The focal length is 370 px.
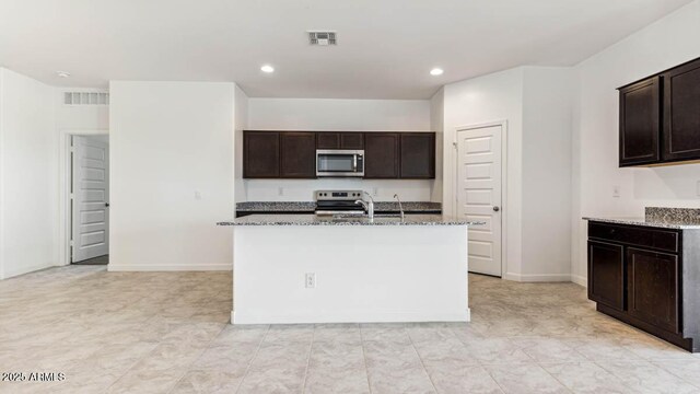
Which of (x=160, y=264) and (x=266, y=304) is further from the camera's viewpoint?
(x=160, y=264)

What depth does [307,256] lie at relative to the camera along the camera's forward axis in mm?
3061

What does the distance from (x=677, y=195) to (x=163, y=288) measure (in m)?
5.14

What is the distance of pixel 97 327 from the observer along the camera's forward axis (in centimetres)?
299

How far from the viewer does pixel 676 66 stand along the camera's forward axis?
115 inches

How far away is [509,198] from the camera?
4621mm

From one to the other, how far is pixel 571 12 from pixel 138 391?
165 inches

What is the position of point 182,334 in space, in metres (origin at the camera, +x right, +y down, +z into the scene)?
(-1.30, 1.06, 2.86)

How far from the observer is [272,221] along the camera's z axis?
2.96m

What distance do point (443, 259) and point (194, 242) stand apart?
3612 millimetres

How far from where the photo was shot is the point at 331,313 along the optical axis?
121 inches

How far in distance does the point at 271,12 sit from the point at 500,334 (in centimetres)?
323

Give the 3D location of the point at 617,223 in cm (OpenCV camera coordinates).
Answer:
(222, 22, 307)

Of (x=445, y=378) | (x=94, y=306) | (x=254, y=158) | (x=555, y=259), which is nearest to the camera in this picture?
(x=445, y=378)

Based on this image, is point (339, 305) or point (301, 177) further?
point (301, 177)

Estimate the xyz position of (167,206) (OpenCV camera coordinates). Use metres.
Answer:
(-2.54, 0.13, 5.16)

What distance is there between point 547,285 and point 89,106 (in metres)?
6.78

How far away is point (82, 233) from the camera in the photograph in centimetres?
583

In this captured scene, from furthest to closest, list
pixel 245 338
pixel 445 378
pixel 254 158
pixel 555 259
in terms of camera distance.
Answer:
1. pixel 254 158
2. pixel 555 259
3. pixel 245 338
4. pixel 445 378

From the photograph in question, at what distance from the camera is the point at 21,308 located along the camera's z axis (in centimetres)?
349

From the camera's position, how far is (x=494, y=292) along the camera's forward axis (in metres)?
4.04

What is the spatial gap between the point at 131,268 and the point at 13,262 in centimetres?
140

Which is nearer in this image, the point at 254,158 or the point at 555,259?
the point at 555,259
